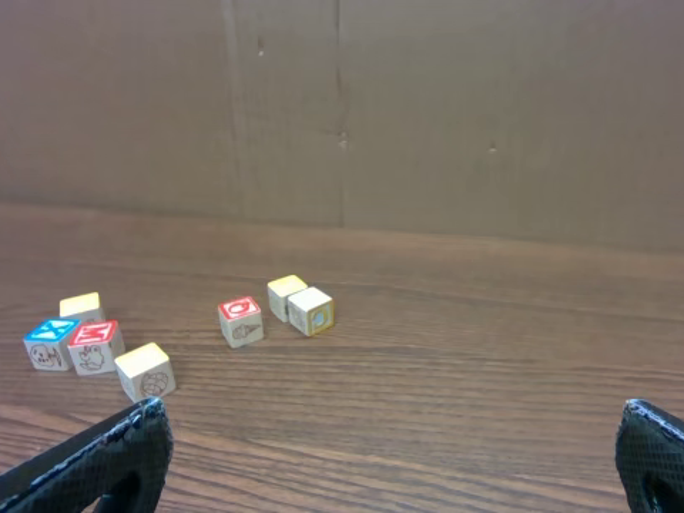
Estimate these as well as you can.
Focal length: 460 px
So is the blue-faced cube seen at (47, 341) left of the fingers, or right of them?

left

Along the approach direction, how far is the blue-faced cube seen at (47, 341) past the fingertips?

22.8 centimeters

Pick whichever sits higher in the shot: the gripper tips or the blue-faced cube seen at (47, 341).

the blue-faced cube seen at (47, 341)

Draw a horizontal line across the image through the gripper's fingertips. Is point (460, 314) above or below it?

above

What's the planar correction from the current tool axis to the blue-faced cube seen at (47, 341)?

left: 27.3 centimeters; down: 14.2 centimeters

